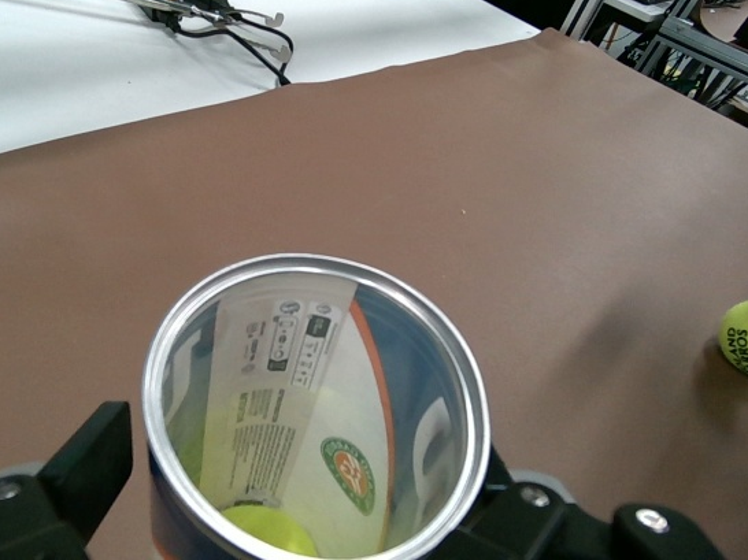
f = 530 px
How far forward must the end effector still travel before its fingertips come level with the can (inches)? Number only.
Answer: 0.8
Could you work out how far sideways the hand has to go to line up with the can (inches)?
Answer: right: 0.3
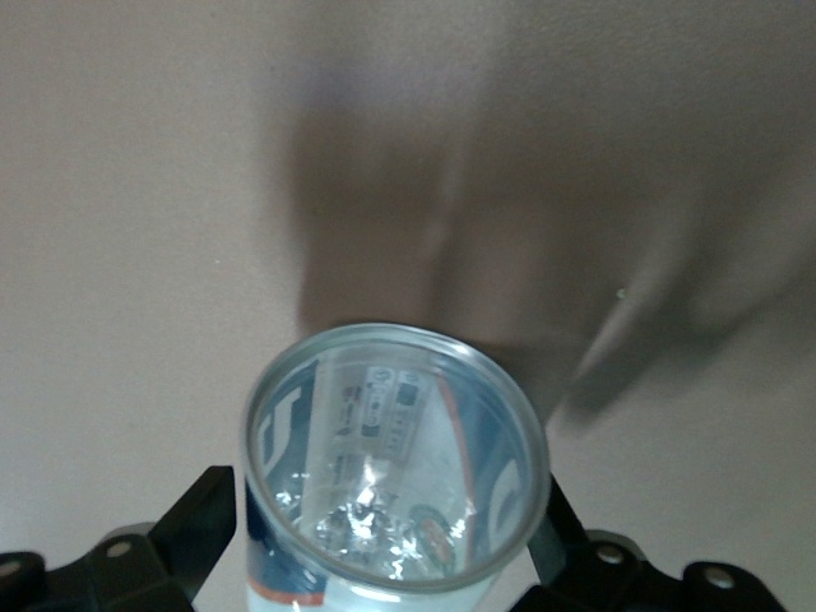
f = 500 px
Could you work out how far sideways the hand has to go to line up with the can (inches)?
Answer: right: 0.2
